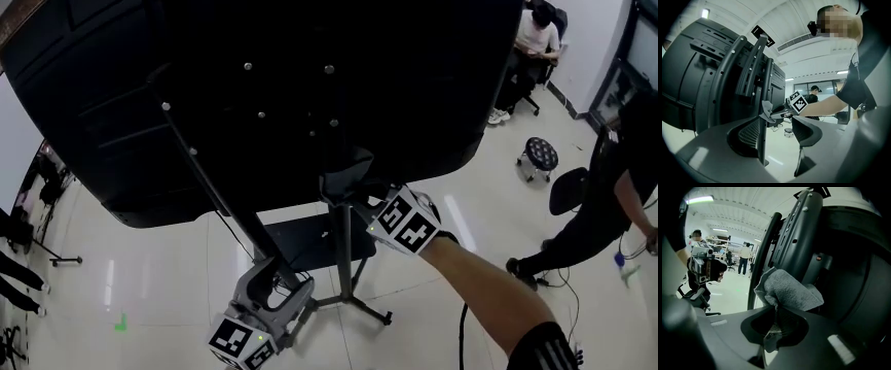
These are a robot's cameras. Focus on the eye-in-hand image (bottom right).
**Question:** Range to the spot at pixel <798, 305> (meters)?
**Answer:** roughly 0.101 meters

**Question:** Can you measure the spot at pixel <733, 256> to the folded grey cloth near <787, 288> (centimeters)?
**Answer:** roughly 501.6 centimeters

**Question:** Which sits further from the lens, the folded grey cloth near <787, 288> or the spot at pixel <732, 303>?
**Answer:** the spot at pixel <732, 303>

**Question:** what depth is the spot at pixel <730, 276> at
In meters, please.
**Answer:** roughly 2.122 meters

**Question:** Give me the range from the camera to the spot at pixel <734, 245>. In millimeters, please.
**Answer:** roughly 3496 millimeters

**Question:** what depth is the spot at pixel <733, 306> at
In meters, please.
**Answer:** roughly 1.027 meters

